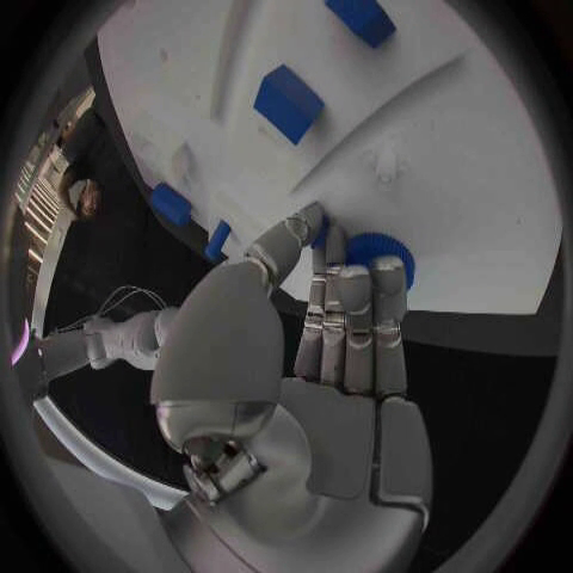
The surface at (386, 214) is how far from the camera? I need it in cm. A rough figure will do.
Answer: 8 centimeters
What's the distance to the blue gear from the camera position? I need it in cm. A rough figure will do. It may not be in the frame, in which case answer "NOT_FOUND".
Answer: 9 centimeters
